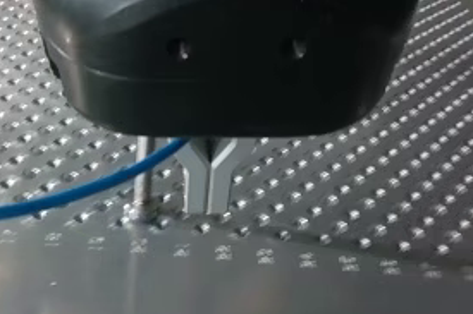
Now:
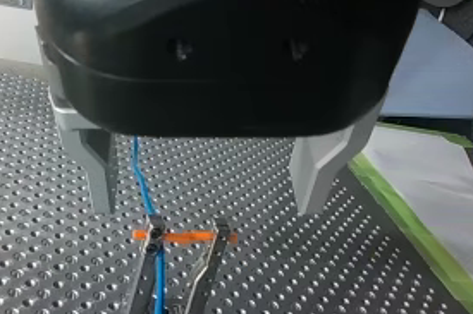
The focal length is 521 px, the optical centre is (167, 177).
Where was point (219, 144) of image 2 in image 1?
out of view
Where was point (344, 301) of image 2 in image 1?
[437, 94]
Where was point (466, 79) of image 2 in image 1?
out of view
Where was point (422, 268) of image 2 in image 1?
out of view
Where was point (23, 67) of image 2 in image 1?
out of view
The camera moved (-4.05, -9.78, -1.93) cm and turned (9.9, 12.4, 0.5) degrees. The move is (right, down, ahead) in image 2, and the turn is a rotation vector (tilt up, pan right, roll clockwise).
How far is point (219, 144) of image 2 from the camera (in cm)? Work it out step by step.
Match in image 1: out of view, so can't triangulate
Depth by eye: about 67.3 cm
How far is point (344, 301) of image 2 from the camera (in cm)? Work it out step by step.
Match in image 1: (437, 94)
Lens distortion: small
With the camera's turn undone = (437, 94) rotated by (-9.9, -12.4, -0.5) degrees = (304, 186)
Disparity in y = 186 - 301 = -115 px
Pixels from centre = 186 - 177 = 9 px
Depth = (focal length * move down - pixels from centre * move ahead) / disparity = (521 * (-9.78) - 9 * (-1.93)) / (-115) = (-5095.38 - (-17.37)) / (-115) = -5078.01 / (-115) = 44.2 cm
